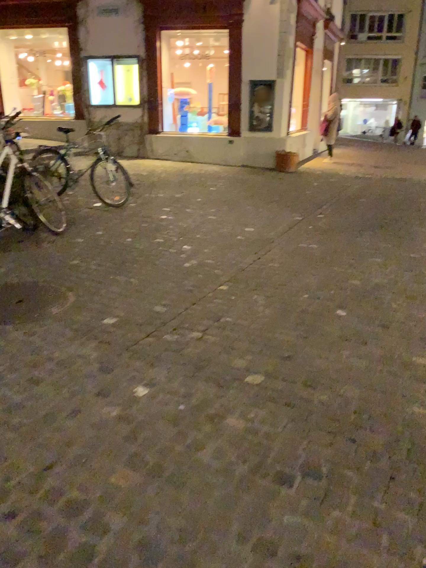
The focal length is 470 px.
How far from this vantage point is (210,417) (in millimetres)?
2115

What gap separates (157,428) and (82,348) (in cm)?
89

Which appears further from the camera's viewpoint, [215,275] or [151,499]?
[215,275]

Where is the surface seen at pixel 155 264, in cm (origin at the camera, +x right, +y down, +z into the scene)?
(-51, -12, 425)

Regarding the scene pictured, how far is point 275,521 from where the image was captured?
5.13 ft

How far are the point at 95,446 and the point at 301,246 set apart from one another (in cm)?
328

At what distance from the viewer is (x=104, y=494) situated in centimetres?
166

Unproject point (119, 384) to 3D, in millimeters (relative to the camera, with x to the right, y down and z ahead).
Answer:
(-465, 535, 2375)

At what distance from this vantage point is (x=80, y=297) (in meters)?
3.48

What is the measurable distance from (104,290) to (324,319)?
1.65 meters

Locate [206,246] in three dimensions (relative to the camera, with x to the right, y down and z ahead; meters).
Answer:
(-0.06, -0.32, 4.80)

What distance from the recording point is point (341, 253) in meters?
4.48

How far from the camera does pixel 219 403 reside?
87.1 inches

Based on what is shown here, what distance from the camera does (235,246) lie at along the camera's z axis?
15.7 ft

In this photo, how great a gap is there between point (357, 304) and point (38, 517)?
98.8 inches

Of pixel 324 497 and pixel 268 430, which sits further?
pixel 268 430

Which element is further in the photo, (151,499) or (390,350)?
(390,350)

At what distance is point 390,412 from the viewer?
6.91 feet

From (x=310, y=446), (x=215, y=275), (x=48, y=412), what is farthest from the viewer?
(x=215, y=275)

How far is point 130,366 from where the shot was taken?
100 inches

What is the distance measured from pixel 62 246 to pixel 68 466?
3191mm

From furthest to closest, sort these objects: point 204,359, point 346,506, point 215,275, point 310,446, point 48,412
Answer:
point 215,275
point 204,359
point 48,412
point 310,446
point 346,506

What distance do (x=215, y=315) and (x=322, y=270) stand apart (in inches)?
50.5
